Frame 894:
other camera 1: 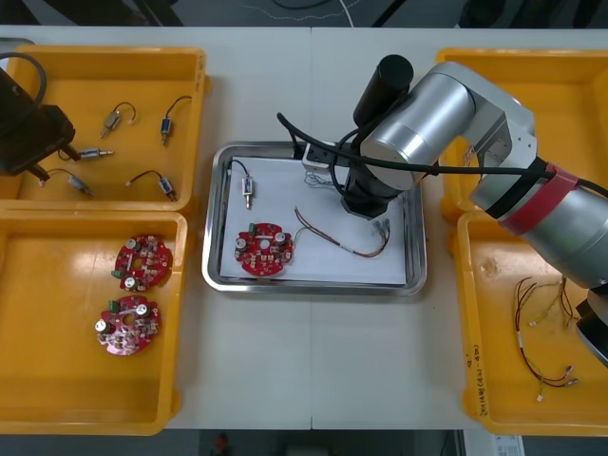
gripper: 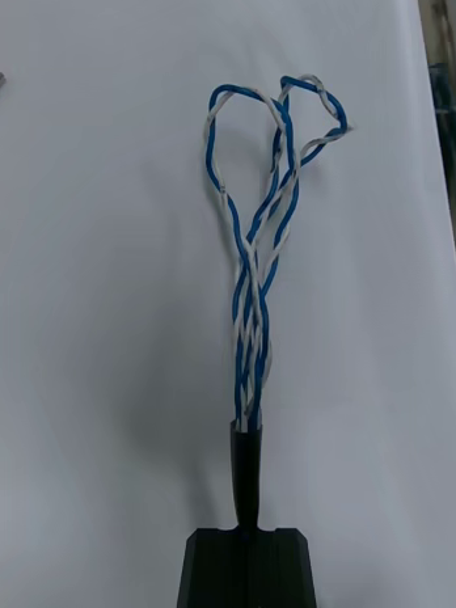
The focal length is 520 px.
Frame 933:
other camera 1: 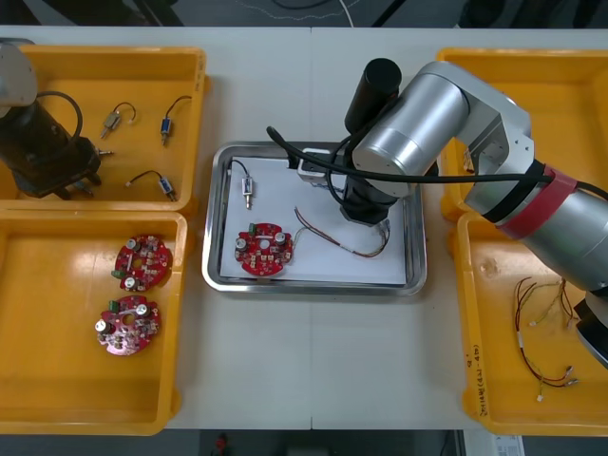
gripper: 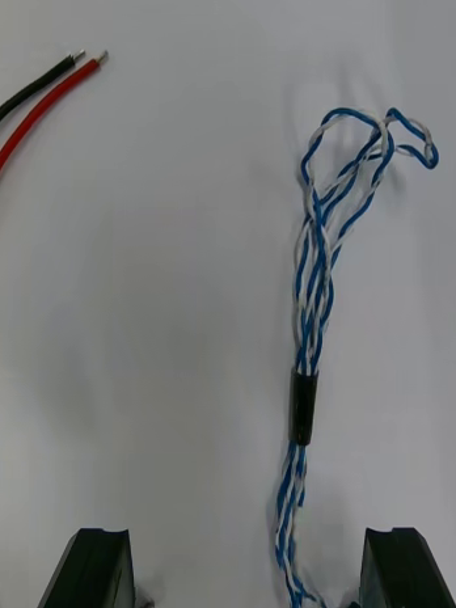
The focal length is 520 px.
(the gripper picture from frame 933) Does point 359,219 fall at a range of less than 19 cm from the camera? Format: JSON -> {"estimate": true}
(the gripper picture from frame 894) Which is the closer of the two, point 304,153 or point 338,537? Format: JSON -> {"estimate": "point 304,153"}
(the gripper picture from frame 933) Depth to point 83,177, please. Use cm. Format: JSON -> {"estimate_cm": 11.3}
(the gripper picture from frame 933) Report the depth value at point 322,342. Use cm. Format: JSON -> {"estimate_cm": 12.7}
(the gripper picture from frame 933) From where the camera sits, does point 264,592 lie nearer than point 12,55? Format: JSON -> {"estimate": false}
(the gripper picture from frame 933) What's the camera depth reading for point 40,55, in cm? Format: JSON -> {"estimate_cm": 10.6}
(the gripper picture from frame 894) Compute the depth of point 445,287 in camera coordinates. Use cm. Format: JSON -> {"estimate_cm": 11.8}
